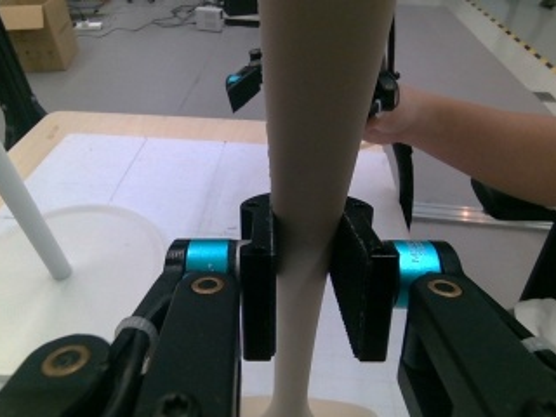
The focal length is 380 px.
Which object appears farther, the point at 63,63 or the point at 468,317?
the point at 63,63

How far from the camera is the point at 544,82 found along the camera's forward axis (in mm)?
2144

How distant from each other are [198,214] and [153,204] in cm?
6.1

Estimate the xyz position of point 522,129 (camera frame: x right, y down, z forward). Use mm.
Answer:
(248, -80, 389)

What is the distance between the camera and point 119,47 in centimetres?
244.9

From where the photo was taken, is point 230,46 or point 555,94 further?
point 230,46

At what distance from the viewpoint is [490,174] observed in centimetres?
41.0

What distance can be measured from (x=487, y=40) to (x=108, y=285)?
3.14 m

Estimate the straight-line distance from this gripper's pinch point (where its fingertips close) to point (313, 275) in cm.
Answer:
1.6

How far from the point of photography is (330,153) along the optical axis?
0.07 m

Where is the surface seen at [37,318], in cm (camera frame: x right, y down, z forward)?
(-21.9, 10.1, 33.3)

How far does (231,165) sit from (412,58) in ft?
7.44

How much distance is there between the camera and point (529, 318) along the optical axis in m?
0.46

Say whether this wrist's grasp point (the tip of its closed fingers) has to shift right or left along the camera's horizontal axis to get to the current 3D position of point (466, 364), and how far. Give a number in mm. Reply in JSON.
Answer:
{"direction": "right", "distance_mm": 19}

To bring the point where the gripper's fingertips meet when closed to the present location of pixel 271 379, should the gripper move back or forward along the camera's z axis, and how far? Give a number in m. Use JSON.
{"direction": "forward", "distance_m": 0.204}

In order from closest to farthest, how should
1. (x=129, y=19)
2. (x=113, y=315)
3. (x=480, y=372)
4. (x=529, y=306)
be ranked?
(x=480, y=372) → (x=113, y=315) → (x=529, y=306) → (x=129, y=19)

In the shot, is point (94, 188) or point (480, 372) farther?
point (94, 188)

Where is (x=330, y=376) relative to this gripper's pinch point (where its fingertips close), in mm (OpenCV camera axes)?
(38, 136, 208)

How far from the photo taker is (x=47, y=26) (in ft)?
6.46

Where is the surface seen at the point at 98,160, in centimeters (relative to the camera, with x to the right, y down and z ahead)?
(-25.9, -6.9, 53.1)

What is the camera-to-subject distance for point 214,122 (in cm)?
64.5

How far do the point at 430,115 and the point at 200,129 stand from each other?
0.38 m

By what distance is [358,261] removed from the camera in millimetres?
80

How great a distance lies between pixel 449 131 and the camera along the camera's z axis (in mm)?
387

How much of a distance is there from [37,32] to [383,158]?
2.21 metres

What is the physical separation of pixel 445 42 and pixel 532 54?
53.7 centimetres

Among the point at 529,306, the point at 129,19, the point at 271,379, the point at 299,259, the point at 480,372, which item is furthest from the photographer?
the point at 129,19
